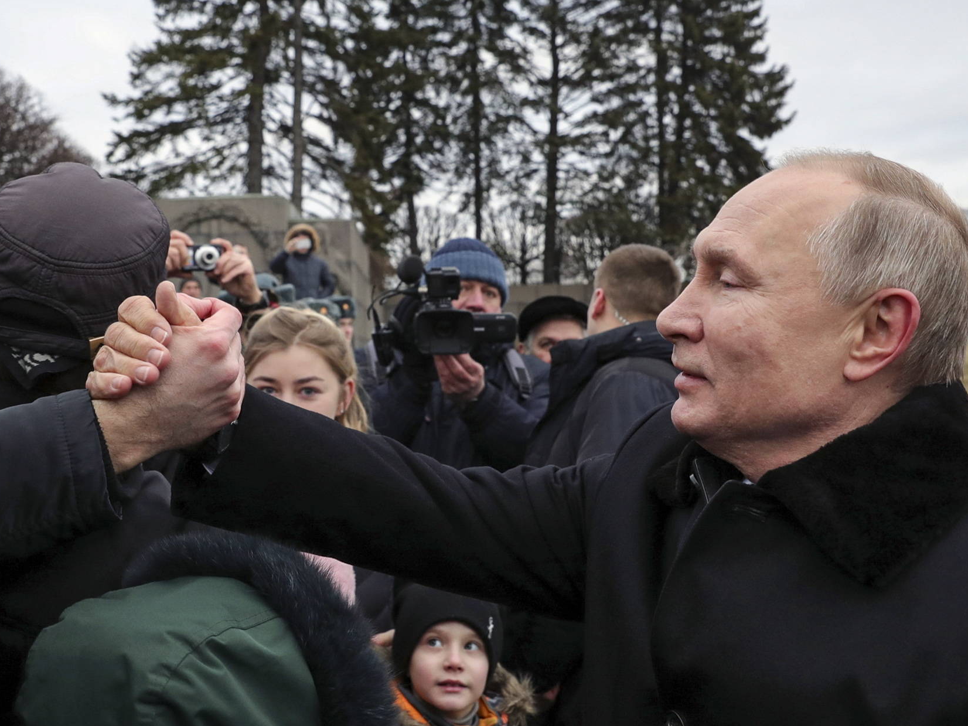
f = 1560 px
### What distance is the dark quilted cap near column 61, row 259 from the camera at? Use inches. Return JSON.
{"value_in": 63.9}

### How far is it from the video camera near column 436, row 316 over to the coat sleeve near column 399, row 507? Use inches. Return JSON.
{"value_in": 53.8}

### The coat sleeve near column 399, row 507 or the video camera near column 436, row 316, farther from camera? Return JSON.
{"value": "video camera"}

